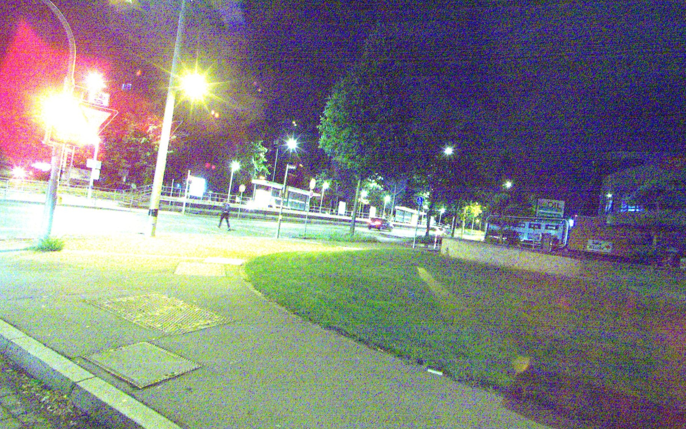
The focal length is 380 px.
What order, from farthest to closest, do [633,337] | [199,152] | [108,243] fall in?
[199,152] → [108,243] → [633,337]

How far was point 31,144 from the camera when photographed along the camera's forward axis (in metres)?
42.5

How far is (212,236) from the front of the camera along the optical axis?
16.6 m

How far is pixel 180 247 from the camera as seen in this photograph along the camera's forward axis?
10.9 meters

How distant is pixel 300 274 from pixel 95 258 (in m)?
4.32

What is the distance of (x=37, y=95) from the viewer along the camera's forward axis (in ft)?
142

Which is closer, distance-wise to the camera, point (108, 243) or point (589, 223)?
point (108, 243)

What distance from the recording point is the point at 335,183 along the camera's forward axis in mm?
75278

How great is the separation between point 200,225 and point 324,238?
7.30m

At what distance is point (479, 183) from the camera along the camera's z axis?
43.3 metres

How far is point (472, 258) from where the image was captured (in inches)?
318

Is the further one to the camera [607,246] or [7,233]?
[607,246]

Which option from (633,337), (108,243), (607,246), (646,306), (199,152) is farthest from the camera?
(199,152)

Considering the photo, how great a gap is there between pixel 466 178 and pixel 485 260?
93.9 ft

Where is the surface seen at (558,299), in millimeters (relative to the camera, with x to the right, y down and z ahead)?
(3265, 1232, 5716)

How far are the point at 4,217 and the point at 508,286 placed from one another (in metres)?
17.3

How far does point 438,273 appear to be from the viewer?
6793mm

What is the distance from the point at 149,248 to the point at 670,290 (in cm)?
1186

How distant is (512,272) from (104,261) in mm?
7876

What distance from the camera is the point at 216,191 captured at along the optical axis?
66709 mm

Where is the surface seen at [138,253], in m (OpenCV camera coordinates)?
(-4.97, 0.92, 9.25)

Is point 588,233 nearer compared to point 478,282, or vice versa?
point 478,282

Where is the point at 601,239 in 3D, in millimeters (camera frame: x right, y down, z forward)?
(37743, 3519, 55091)
